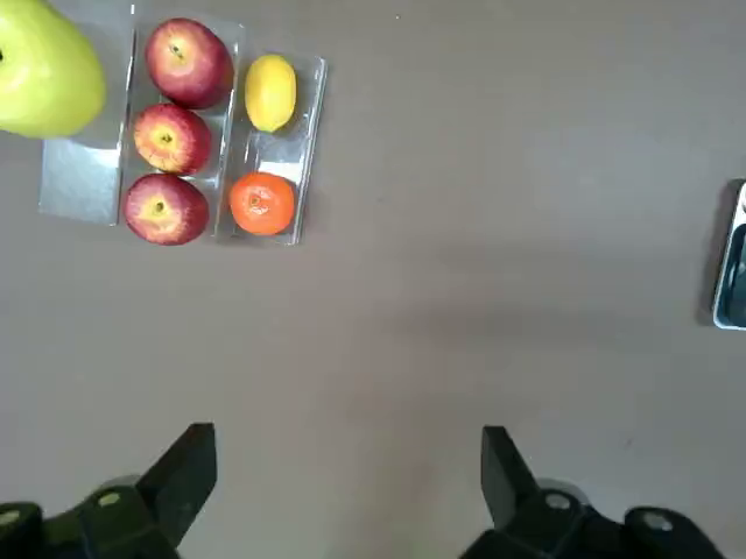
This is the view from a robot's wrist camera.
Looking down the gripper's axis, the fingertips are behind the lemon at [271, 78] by 37 cm.
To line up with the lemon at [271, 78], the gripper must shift left.
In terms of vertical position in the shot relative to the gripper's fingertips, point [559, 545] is further down.
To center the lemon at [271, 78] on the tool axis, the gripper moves 11 cm to the left and 23 cm up.
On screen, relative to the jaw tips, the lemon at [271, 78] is higher.
